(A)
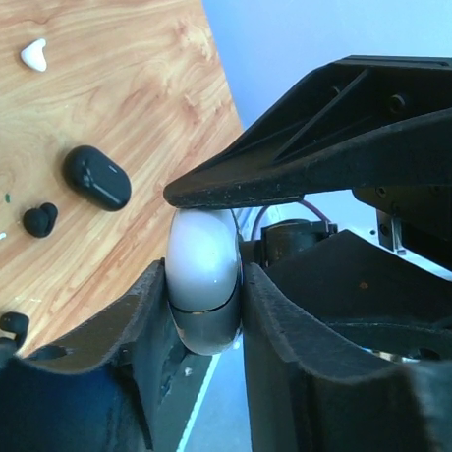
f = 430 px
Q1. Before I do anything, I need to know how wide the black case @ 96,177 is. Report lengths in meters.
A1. 0.035 meters

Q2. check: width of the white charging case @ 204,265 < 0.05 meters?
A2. yes

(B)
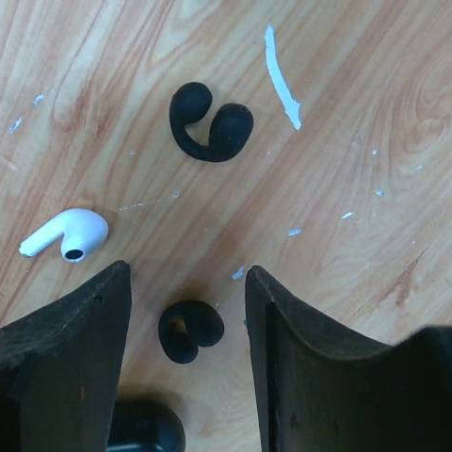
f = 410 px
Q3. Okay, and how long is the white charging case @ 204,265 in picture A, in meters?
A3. 0.045 meters

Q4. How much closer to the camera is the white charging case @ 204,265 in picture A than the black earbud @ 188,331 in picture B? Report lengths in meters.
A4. 0.031 meters

